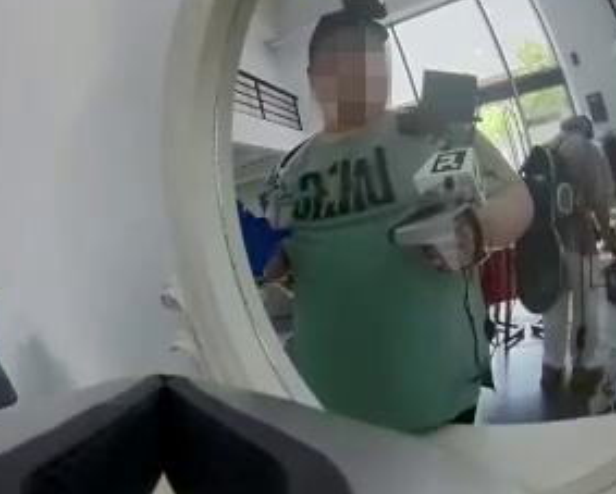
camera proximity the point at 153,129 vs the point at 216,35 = the point at 216,35
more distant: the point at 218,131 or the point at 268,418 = the point at 218,131
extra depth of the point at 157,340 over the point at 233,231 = 4.9 centimetres
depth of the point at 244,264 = 33.1 centimetres
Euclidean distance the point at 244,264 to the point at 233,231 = 3.5 centimetres
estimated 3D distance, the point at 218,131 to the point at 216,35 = 9.4 centimetres
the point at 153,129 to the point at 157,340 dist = 26.0 centimetres
